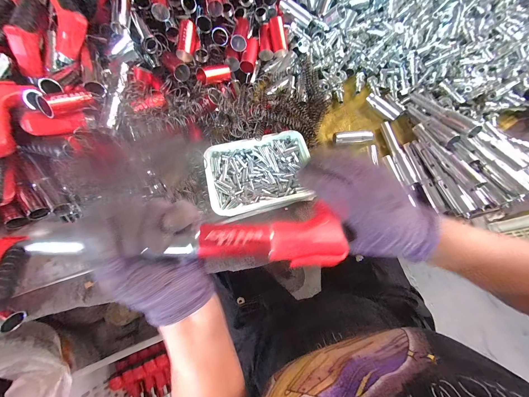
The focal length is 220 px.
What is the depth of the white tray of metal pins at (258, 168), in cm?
38.2
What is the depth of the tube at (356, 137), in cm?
42.8
